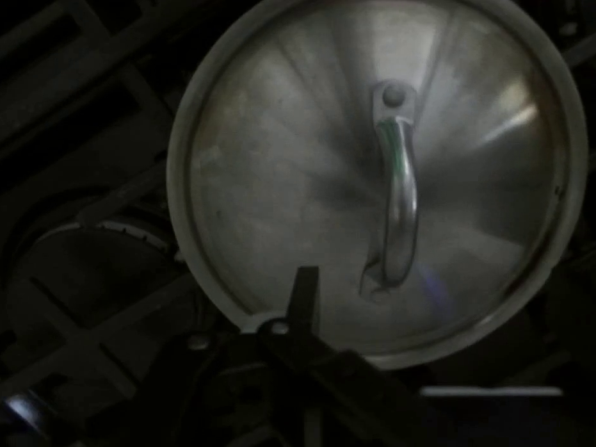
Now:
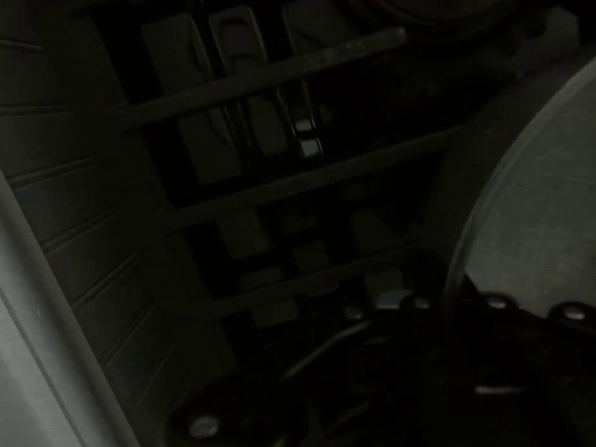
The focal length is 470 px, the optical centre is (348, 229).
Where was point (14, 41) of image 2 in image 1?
out of view
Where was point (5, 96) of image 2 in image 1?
out of view
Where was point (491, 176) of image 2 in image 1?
moved
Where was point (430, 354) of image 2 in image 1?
on the gripper
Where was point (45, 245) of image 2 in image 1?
out of view
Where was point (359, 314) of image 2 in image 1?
on the gripper
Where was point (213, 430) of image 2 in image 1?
on the gripper
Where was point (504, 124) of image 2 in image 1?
moved
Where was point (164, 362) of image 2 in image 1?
out of view
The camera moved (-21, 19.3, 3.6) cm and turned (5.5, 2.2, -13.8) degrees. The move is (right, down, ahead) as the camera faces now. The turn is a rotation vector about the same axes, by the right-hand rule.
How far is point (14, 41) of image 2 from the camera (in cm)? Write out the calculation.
Same point in image 1: out of view, so can't triangulate
Depth: about 32.3 cm
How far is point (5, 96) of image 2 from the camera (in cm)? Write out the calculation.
Same point in image 1: out of view, so can't triangulate
Depth: about 29.9 cm
